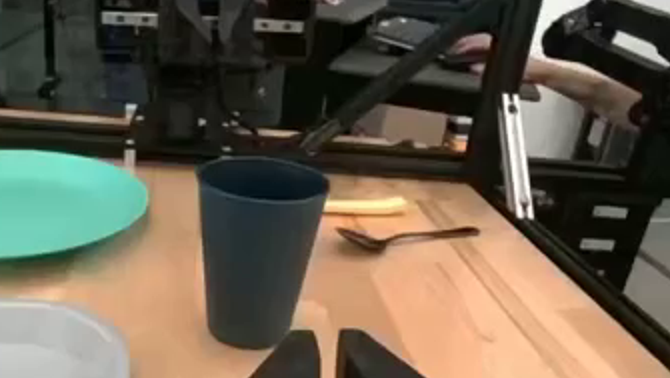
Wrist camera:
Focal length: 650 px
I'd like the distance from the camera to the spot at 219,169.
Roughly 42.4 centimeters

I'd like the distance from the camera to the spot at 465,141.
Roughly 94.3 centimeters

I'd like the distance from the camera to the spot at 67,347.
Roughly 37.9 centimeters

